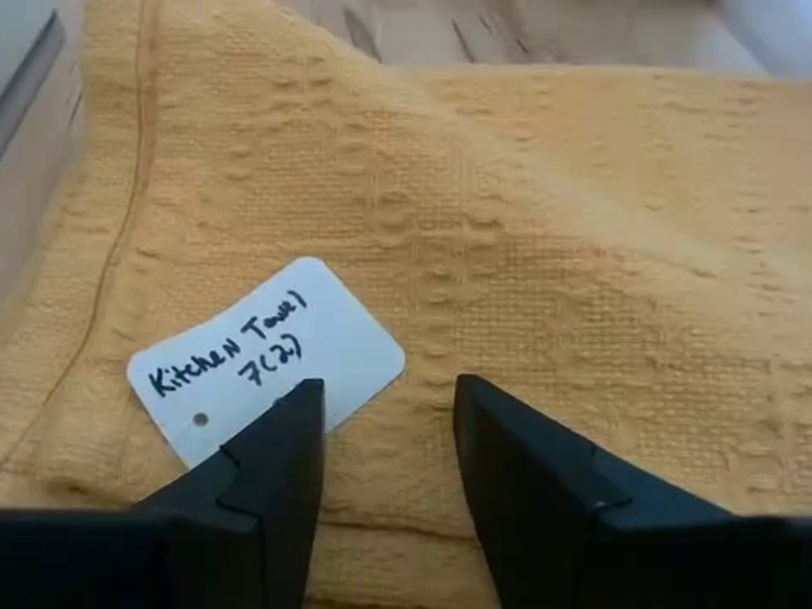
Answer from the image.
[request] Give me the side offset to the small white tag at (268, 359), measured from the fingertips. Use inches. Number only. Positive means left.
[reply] 1.0
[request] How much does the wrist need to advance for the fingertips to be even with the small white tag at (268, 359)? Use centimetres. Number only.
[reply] 0.9
